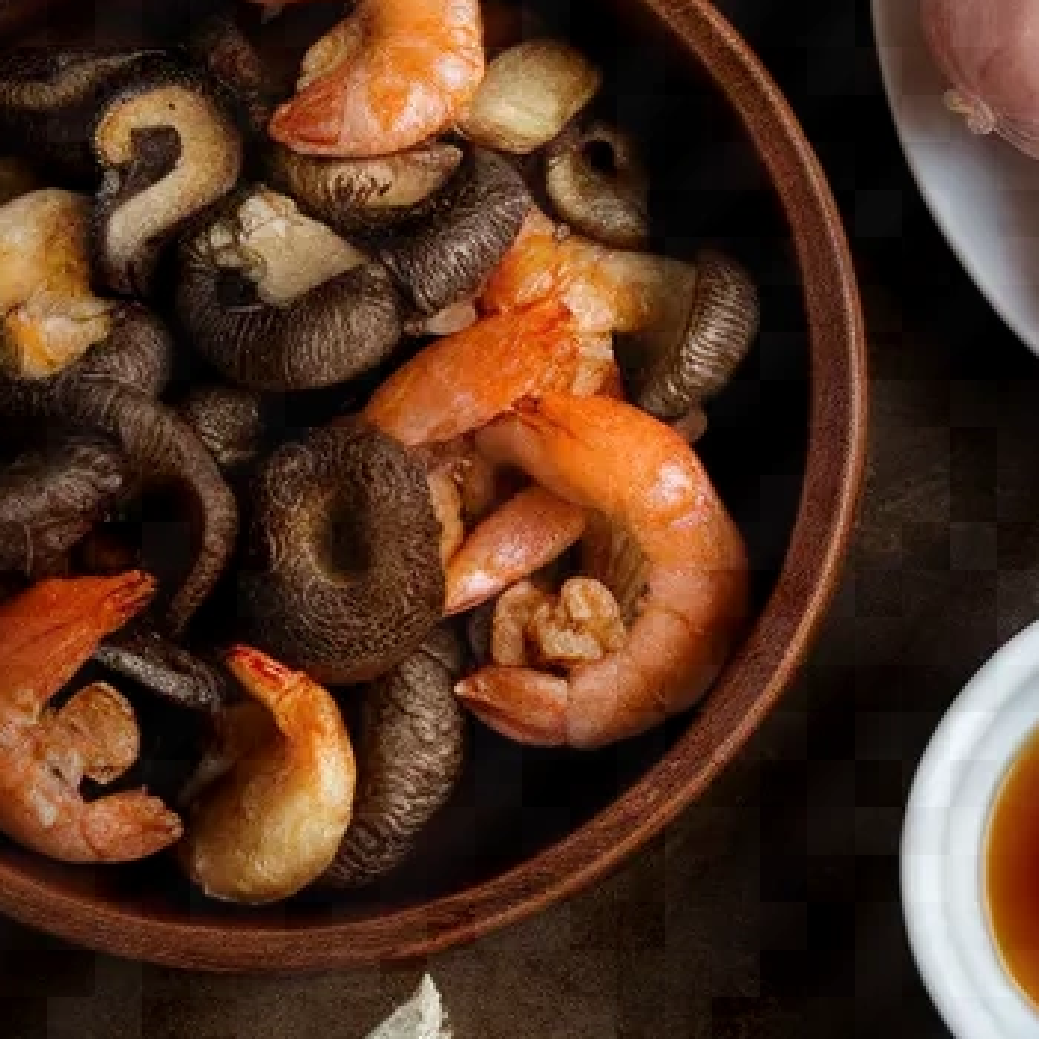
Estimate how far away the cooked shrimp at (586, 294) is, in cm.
68.4
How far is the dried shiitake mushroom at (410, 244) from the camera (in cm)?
67.7
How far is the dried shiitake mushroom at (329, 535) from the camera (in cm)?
66.6
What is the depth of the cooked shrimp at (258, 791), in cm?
66.6
